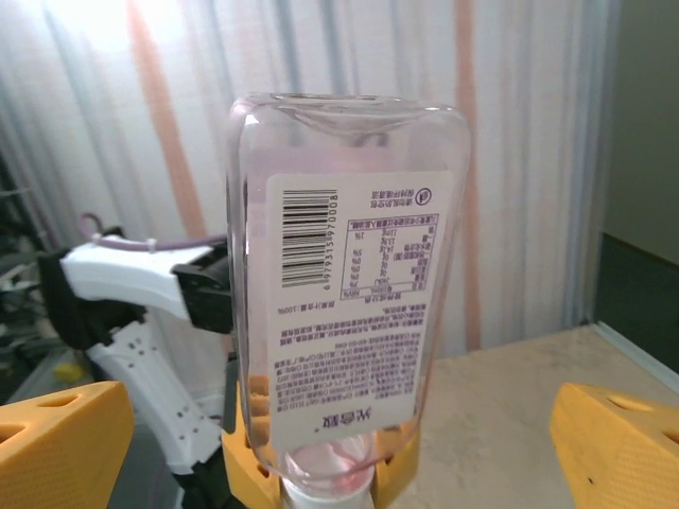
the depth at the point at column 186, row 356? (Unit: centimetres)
about 85.4 cm
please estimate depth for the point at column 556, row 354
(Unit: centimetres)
about 82.4 cm
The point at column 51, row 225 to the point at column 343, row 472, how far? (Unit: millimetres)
about 761 mm
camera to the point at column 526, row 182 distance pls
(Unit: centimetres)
about 82.2 cm
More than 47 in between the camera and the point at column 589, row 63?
no
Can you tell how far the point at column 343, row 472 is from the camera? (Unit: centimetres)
about 16.7 cm
